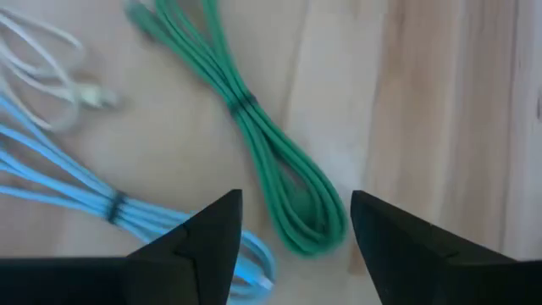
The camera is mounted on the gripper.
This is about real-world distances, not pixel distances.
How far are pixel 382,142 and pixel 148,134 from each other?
about 12.0 centimetres
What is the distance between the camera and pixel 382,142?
about 14.3 centimetres
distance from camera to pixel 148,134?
about 13.5 centimetres
